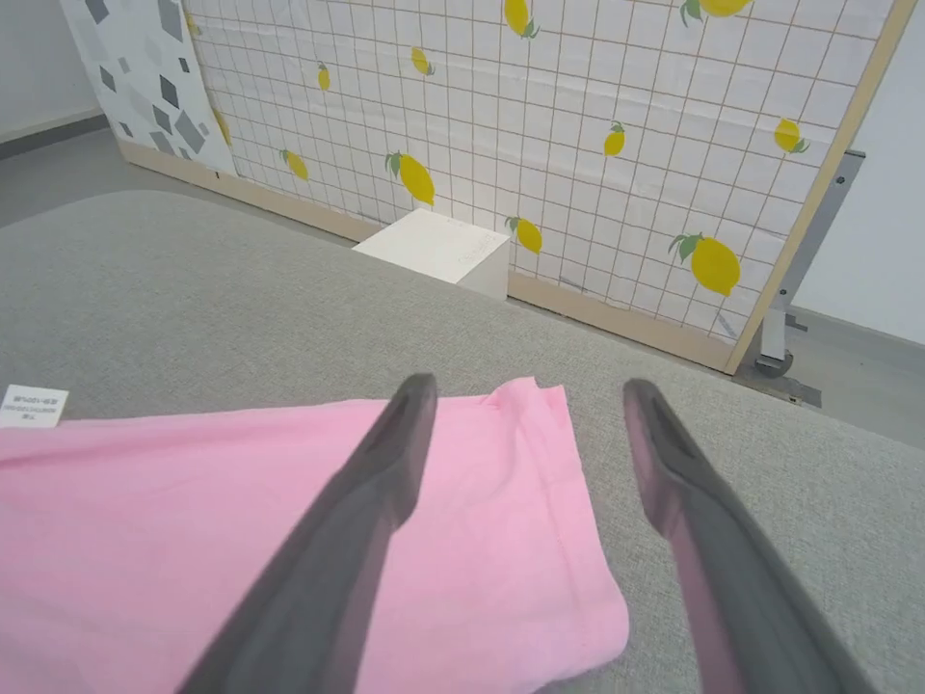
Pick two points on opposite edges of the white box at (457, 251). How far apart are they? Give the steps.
True size ≈ 25.1 cm
Edge pixels: (385, 227), (508, 269)
Size in the image = √((508 − 385)² + (269 − 227)²) = 130 px
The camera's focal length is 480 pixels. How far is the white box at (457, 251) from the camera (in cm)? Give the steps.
Distance = focal length × true size / size in the image = 480 × 25.1 / 130 = 92.7 cm
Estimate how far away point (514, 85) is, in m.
0.761
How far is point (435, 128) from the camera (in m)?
0.872
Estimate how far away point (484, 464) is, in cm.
24.5
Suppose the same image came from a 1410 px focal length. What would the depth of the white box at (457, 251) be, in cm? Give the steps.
Distance = focal length × true size / size in the image = 1410 × 25.1 / 130 = 272.2 cm
